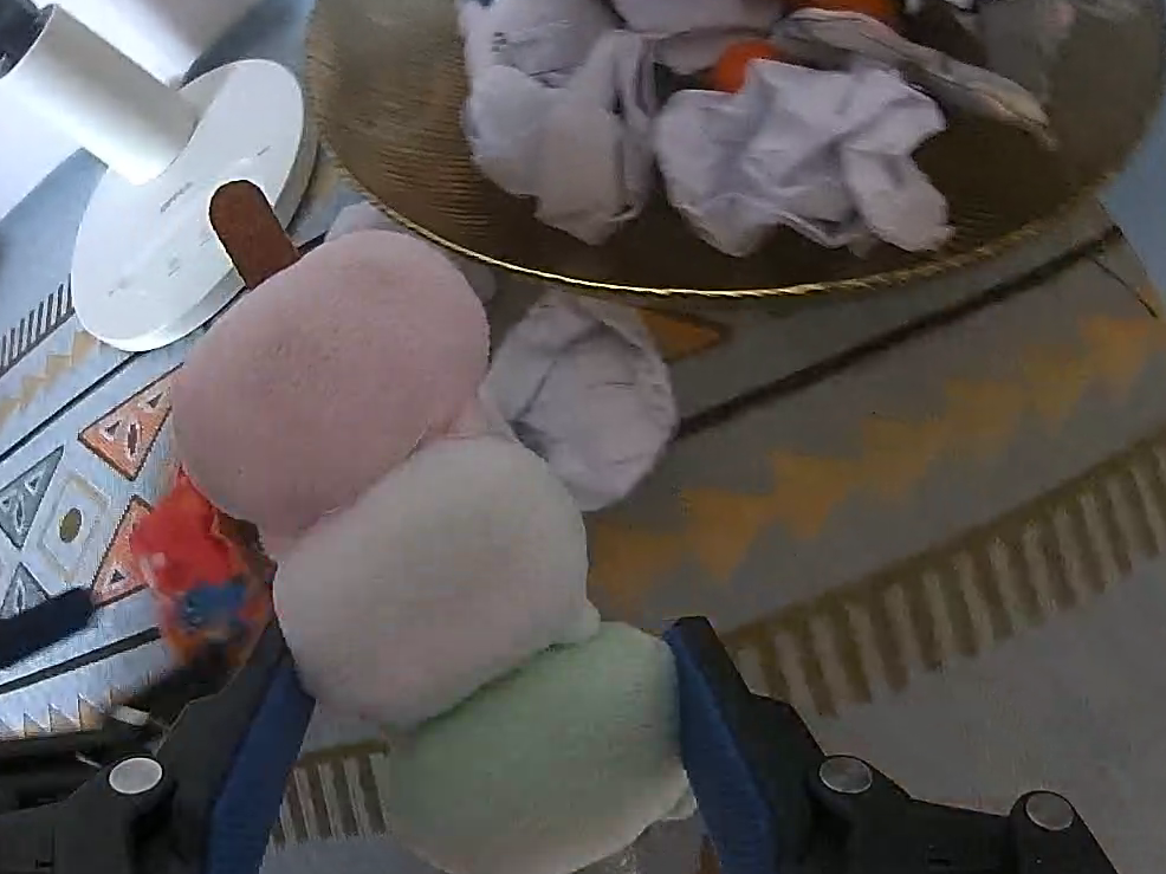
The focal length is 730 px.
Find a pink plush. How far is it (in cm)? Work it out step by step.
Pixel: (351, 356)
Edge pixels: (192, 477), (462, 276)
Span in the image = sqrt((462 - 192)**2 + (477 - 276)**2) = 337 px
Real span ~ 5.4 cm
Depth = focal length * real span / span in the image = 730 * 5.4 / 337 = 11.7 cm
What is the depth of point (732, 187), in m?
0.18
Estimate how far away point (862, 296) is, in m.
0.20
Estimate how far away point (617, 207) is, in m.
0.20
